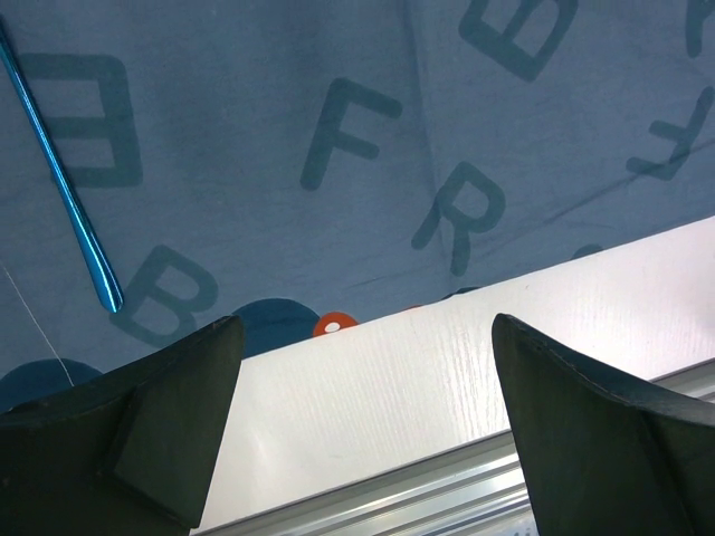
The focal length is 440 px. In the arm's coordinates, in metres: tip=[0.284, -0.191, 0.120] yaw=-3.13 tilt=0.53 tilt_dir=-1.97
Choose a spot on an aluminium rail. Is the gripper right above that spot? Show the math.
Aluminium rail: pixel (447, 493)
Spot straight below the gripper: (325, 236)
Offset right in the picture ≈ 0.093 m
Offset up in the picture ≈ -0.235 m
Picture right, in the arm's axes = (cos(yaw), sin(yaw)) = (cos(-3.13), sin(-3.13)) = (-1.000, -0.012)
Picture up, in the arm's axes = (-sin(yaw), cos(yaw)) = (0.012, -1.000)
Move = offset right × picture right + offset up × picture up = 0.093 × (-1.000, -0.012) + (-0.235) × (0.012, -1.000) = (-0.096, 0.234) m
Goal = tip + move = (0.284, -0.191) + (-0.096, 0.234) = (0.188, 0.043) m
Distance to move = √((-0.096)² + 0.234²) = 0.253 m
Lined up (within 0.02 m)? 0.253 ≥ 0.02, so no
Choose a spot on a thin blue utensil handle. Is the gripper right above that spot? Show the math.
Thin blue utensil handle: pixel (62, 190)
Spot straight below the gripper: (325, 236)
Offset right in the picture ≈ -0.125 m
Offset up in the picture ≈ 0.033 m
Picture right, in the arm's axes = (cos(yaw), sin(yaw)) = (cos(-3.13), sin(-3.13)) = (-1.000, -0.012)
Picture up, in the arm's axes = (-sin(yaw), cos(yaw)) = (0.012, -1.000)
Move = offset right × picture right + offset up × picture up = -0.125 × (-1.000, -0.012) + 0.033 × (0.012, -1.000) = (0.125, -0.032) m
Goal = tip + move = (0.284, -0.191) + (0.125, -0.032) = (0.409, -0.223) m
Distance to move = √(0.125² + (-0.032)²) = 0.129 m
Lined up (within 0.02 m)? 0.129 ≥ 0.02, so no
